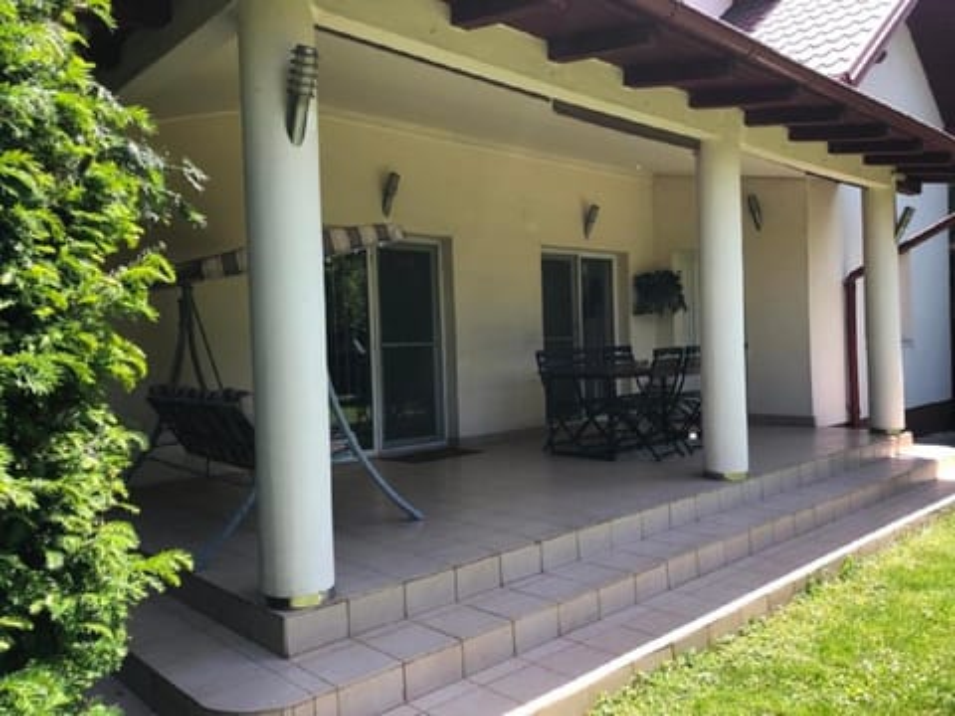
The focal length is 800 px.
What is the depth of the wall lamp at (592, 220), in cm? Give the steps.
Opposite edges: (595, 202), (586, 238)
Real size ≈ 39.1 cm
Apparent size = sqrt((595 - 586)^2 + (238 - 202)^2) = 37 px
Depth = focal length * real size / apparent size = 800 * 39.1 / 37 = 845.4 cm
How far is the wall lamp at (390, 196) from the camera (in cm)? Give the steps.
Opposite edges: (394, 171), (383, 215)
Real size ≈ 38.1 cm
Apparent size = sqrt((394 - 383)^2 + (215 - 171)^2) = 45 px
Depth = focal length * real size / apparent size = 800 * 38.1 / 45 = 677.3 cm
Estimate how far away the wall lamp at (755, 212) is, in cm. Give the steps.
Opposite edges: (750, 193), (760, 231)
Real size ≈ 40.7 cm
Apparent size = sqrt((760 - 750)^2 + (231 - 193)^2) = 39 px
Depth = focal length * real size / apparent size = 800 * 40.7 / 39 = 834.9 cm
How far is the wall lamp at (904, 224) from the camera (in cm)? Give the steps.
Opposite edges: (912, 206), (895, 239)
Real size ≈ 35.6 cm
Apparent size = sqrt((912 - 895)^2 + (239 - 206)^2) = 37 px
Depth = focal length * real size / apparent size = 800 * 35.6 / 37 = 769.7 cm
